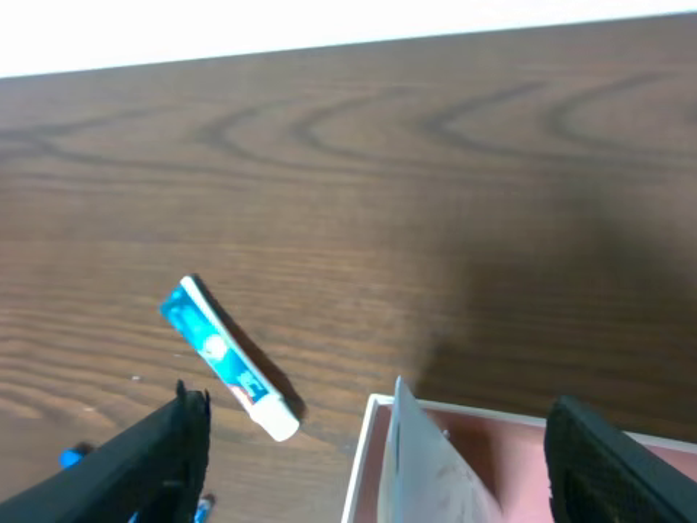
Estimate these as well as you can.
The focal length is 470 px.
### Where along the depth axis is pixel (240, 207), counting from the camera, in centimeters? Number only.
38.7

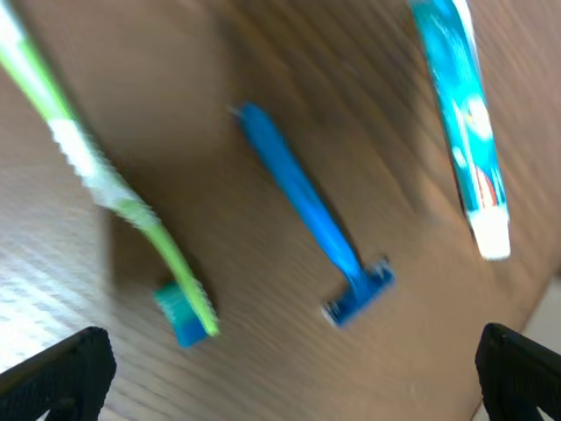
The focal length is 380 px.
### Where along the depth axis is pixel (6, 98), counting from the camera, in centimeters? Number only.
14.5

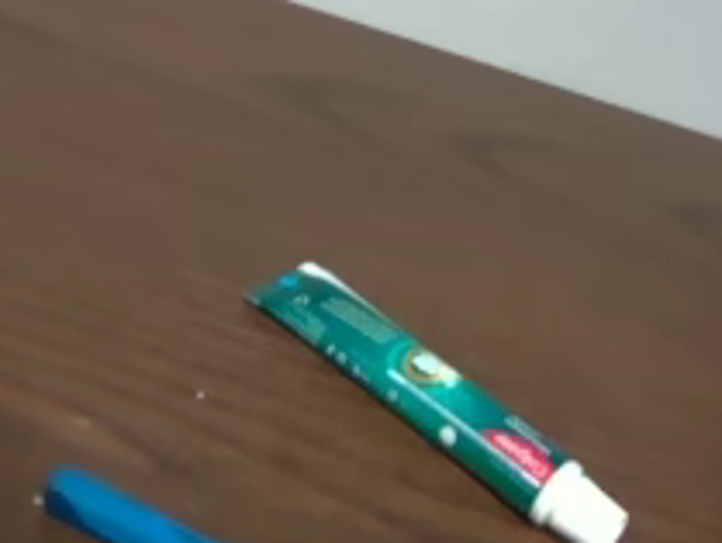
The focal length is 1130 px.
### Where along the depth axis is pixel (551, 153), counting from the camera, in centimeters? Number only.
55.6

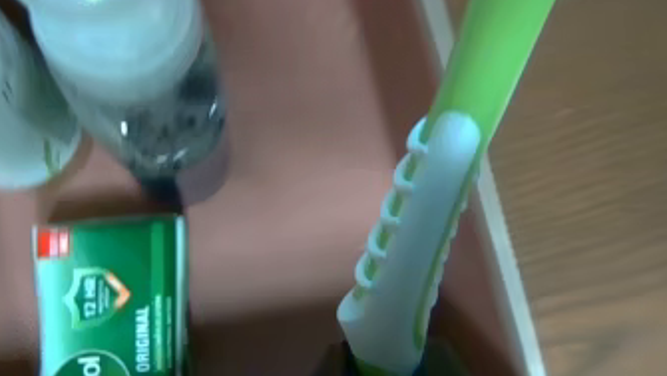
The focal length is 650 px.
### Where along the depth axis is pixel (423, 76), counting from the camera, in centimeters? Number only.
23.8

